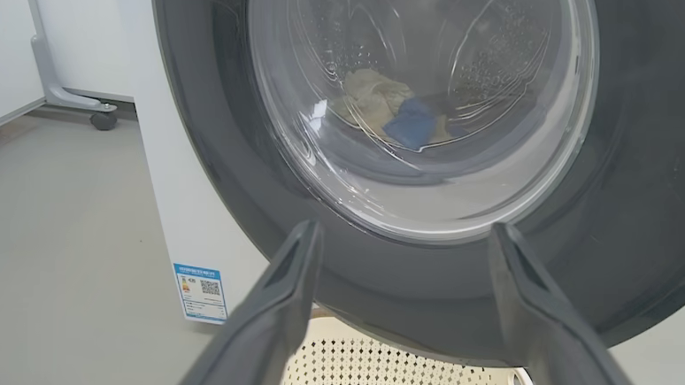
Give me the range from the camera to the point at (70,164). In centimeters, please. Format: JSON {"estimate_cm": 111.4}
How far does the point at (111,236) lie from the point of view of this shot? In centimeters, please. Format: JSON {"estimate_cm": 89.8}
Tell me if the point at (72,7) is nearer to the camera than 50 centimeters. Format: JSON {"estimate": false}
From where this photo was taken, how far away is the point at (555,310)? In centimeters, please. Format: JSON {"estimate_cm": 7.1}
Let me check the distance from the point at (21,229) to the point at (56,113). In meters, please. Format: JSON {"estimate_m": 0.551}
